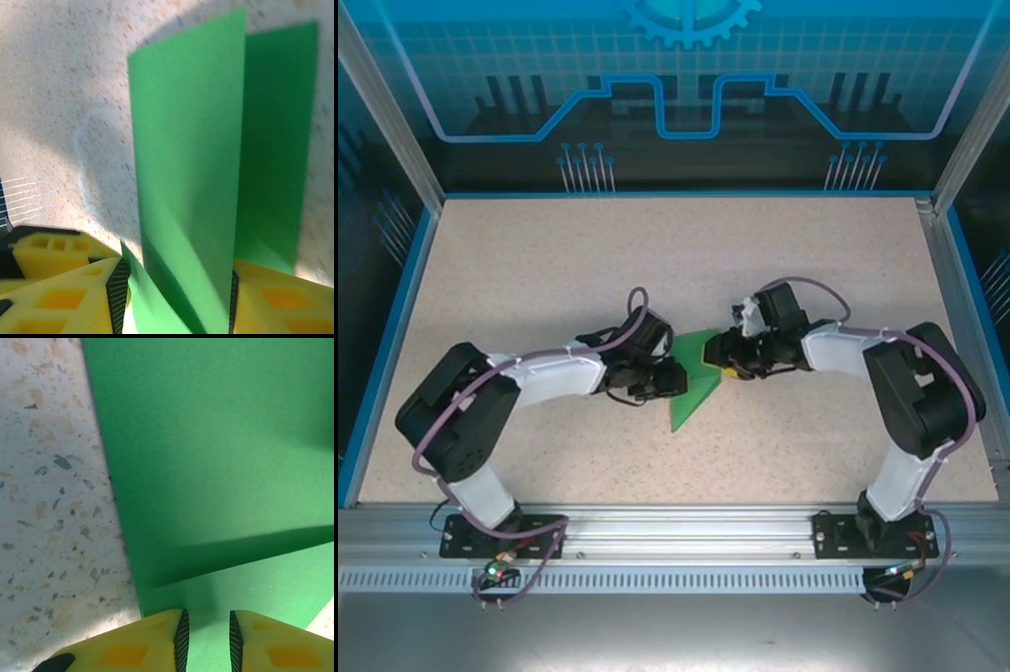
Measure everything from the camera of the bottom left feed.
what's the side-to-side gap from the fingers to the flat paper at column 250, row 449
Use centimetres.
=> right: 1.5 cm
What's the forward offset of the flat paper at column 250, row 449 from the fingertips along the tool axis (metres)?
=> 0.043 m
